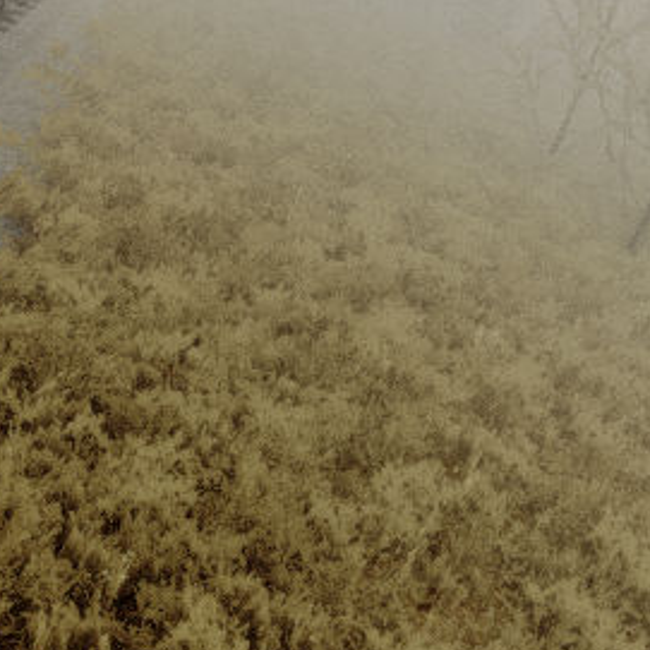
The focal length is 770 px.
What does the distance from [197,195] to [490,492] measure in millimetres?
4955

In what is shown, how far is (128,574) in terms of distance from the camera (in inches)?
178

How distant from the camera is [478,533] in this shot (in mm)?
5776

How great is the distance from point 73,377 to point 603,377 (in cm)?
551

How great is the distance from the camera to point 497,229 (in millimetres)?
12332

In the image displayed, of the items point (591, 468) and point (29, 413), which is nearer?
point (29, 413)

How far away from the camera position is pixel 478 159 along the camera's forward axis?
16.4 metres

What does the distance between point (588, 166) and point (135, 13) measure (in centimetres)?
1163

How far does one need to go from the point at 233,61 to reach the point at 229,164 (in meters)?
6.93

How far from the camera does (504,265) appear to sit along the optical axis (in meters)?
10.4

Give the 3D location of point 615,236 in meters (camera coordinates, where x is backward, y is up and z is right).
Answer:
(-14.22, 1.60, 4.68)

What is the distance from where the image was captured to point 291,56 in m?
20.9

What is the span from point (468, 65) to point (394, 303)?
24349 mm

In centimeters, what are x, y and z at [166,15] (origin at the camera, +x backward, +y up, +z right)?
(-2140, 916, -465)

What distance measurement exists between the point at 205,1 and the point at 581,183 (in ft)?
53.3

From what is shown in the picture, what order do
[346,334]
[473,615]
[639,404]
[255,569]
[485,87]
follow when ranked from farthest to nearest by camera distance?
[485,87] > [639,404] > [346,334] > [473,615] > [255,569]

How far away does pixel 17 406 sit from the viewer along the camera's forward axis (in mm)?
4949

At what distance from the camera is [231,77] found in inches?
657

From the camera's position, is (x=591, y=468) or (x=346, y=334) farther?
(x=346, y=334)

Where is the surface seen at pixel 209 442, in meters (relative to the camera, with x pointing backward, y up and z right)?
(-5.32, -0.79, -0.82)

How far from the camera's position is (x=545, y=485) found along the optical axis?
645cm

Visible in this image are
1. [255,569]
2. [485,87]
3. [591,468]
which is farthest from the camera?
[485,87]
